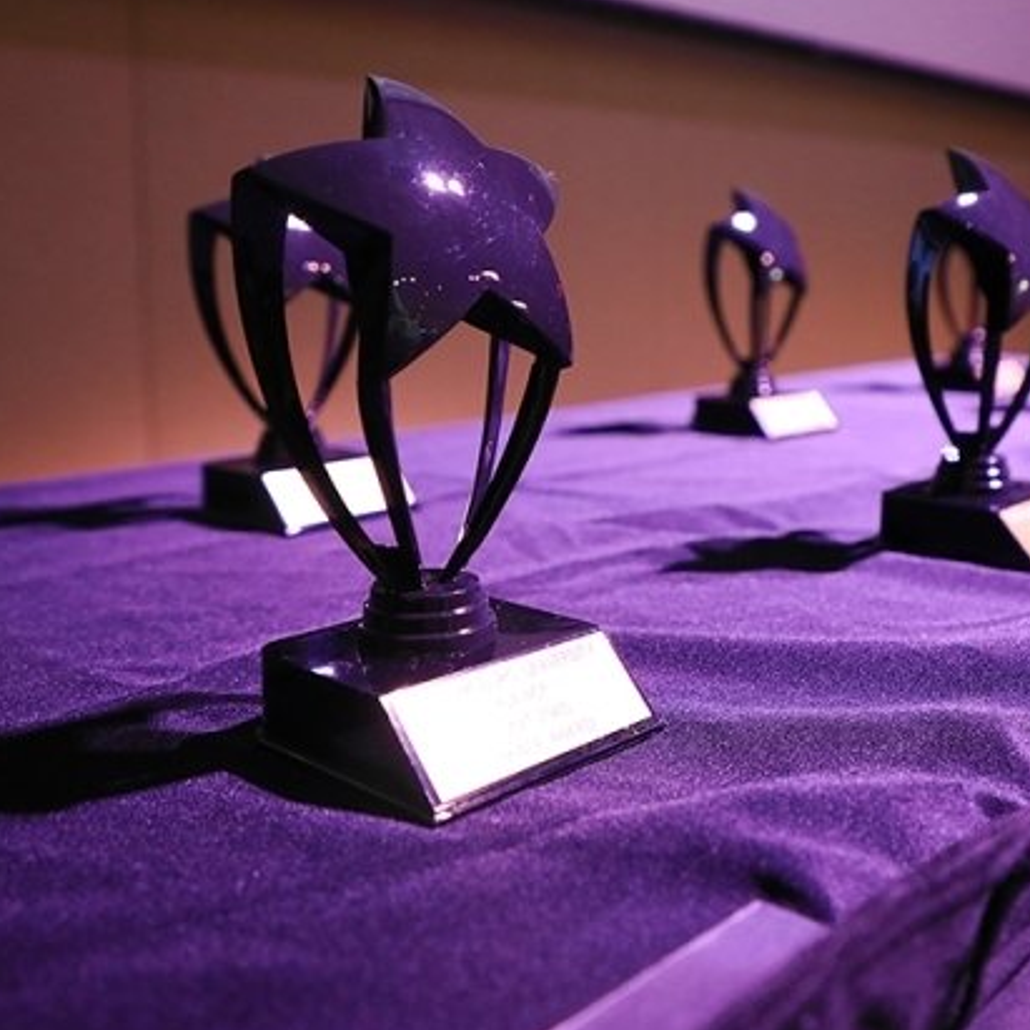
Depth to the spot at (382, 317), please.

approx. 46.1cm

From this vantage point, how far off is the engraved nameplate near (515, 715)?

approx. 48.5cm

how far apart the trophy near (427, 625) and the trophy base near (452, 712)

approx. 3.5cm

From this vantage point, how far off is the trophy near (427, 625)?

approx. 49.6cm

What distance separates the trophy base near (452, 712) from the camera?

approx. 47.0cm

